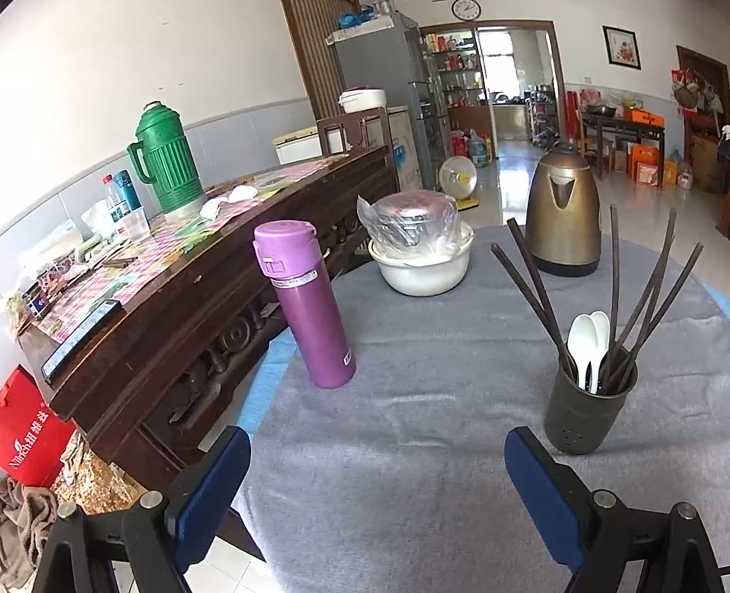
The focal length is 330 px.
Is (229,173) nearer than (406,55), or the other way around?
(229,173)

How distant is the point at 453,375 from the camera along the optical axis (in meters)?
0.402

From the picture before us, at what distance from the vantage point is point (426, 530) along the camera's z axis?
0.805 feet

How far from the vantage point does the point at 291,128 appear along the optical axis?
6.845 ft

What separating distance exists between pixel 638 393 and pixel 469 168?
241.7cm

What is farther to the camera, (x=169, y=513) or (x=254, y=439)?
(x=254, y=439)

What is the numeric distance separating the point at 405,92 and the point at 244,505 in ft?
9.760

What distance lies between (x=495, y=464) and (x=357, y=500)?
0.477 feet

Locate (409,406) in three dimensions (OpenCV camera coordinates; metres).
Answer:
(0.053, 0.130, 0.378)

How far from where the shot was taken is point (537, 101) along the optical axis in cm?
357.3

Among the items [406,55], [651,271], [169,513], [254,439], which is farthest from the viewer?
[406,55]

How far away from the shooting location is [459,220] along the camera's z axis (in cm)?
52.0

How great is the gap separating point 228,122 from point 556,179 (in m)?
1.742

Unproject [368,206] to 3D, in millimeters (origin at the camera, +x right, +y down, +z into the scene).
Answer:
(6, -152, 549)

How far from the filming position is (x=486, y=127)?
3851 mm

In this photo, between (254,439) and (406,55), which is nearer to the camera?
(254,439)

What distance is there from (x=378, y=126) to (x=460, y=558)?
5.576ft

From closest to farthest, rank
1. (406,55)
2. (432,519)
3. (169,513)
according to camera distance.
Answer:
1. (169,513)
2. (432,519)
3. (406,55)

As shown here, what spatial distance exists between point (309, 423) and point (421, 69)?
3288 mm

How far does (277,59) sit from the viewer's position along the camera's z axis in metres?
1.843

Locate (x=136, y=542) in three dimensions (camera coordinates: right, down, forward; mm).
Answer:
(-53, 52, 46)

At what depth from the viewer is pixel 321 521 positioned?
0.904 ft

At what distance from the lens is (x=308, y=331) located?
1.250 ft
